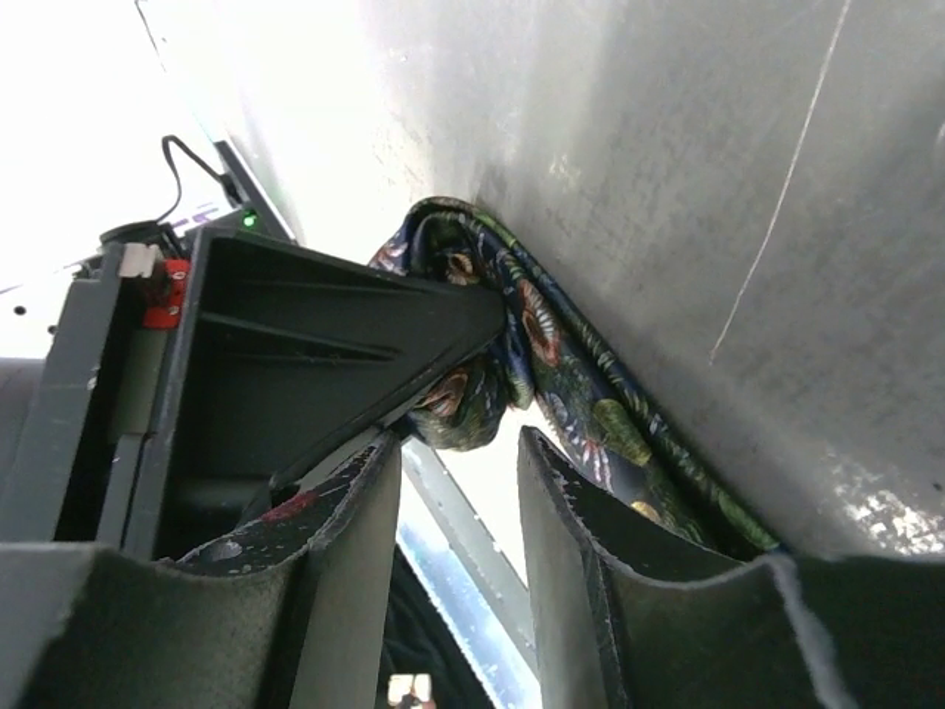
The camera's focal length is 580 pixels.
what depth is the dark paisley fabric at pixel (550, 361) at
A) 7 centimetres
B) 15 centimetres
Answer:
B
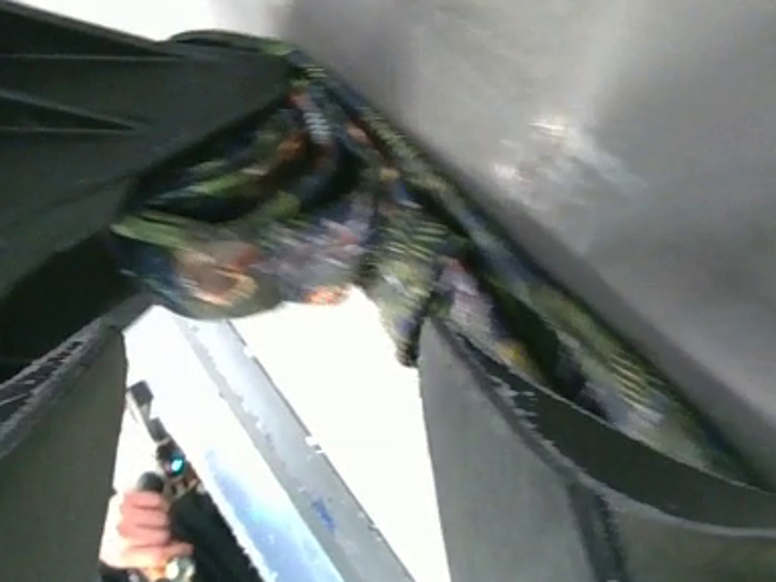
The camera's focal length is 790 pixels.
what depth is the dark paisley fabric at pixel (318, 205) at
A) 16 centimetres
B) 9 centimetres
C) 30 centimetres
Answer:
A
